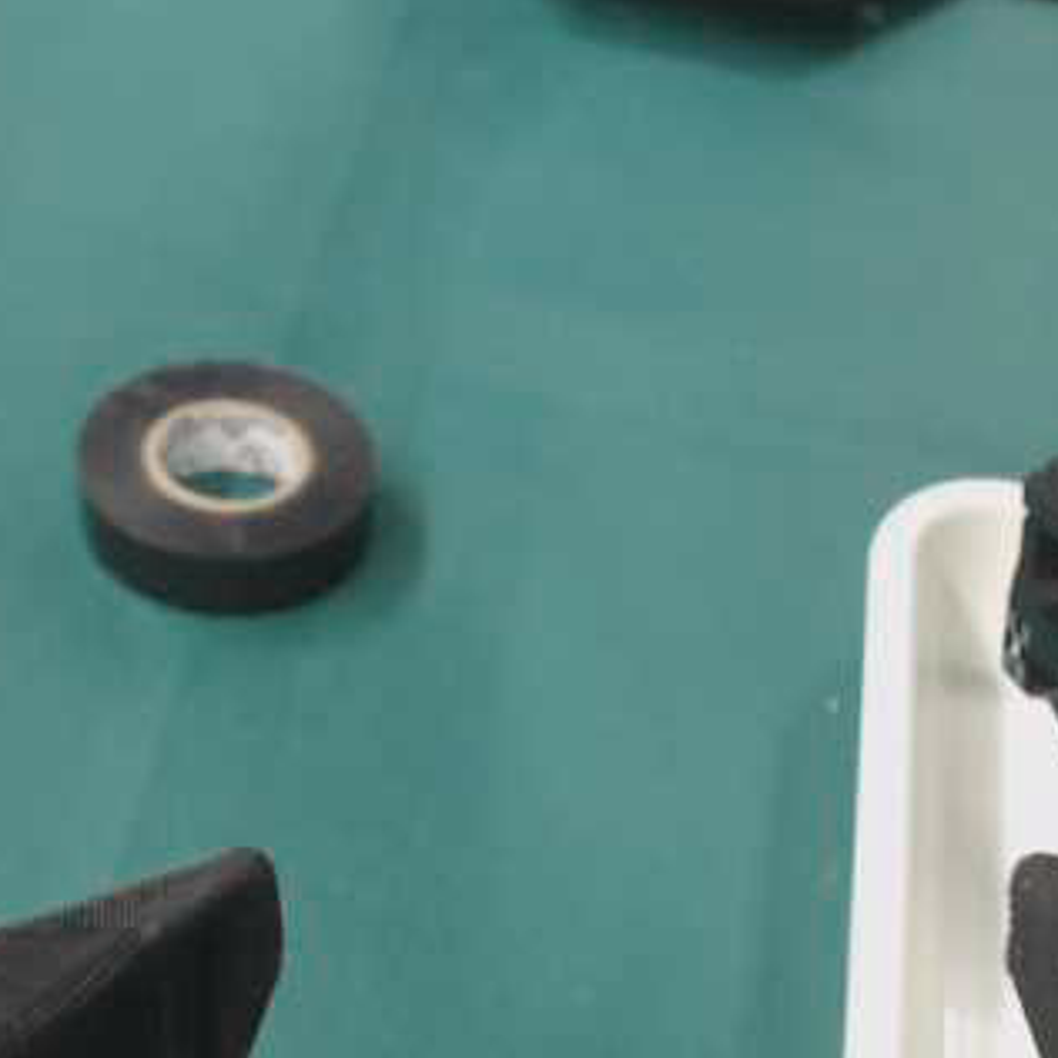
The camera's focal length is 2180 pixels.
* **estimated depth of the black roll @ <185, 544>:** 46.2 centimetres
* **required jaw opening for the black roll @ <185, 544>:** 6.2 centimetres
